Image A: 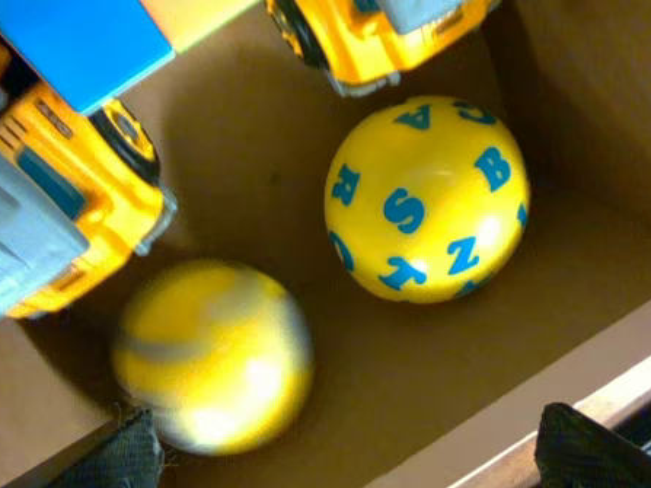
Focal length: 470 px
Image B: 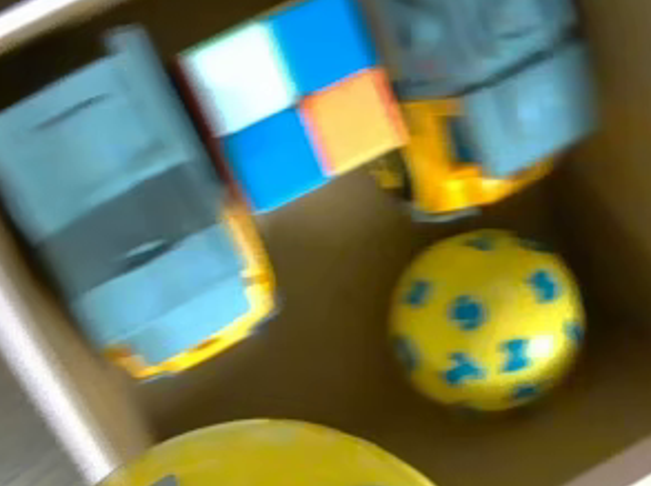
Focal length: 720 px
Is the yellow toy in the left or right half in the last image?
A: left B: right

B

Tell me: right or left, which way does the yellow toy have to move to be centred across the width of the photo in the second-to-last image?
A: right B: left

B

